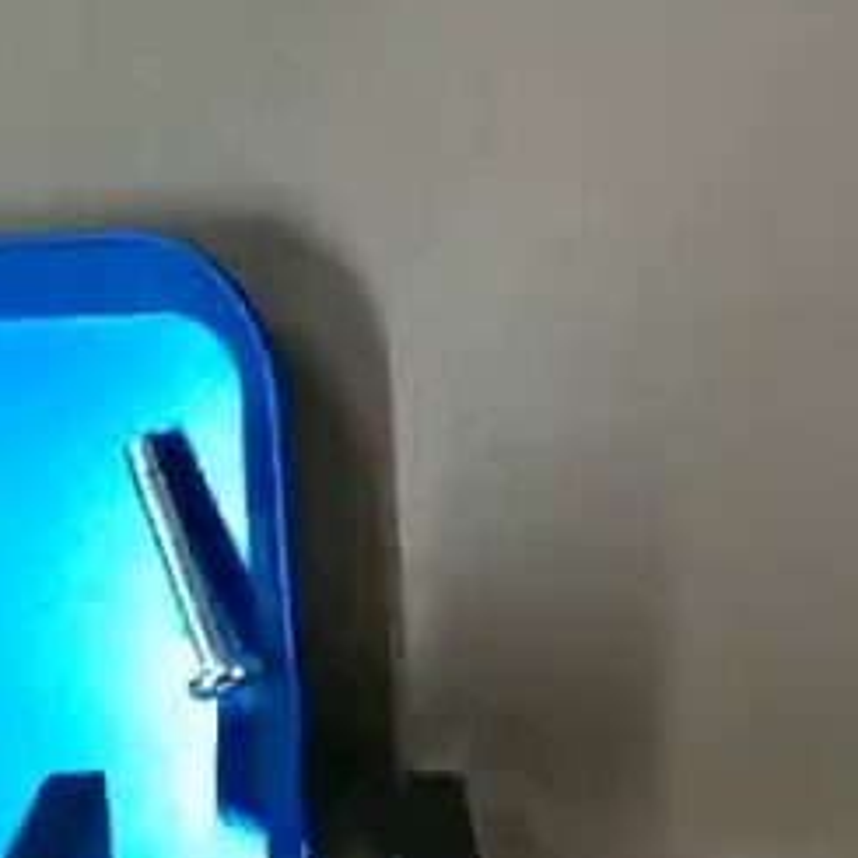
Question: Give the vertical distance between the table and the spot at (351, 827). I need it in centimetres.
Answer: 0 cm

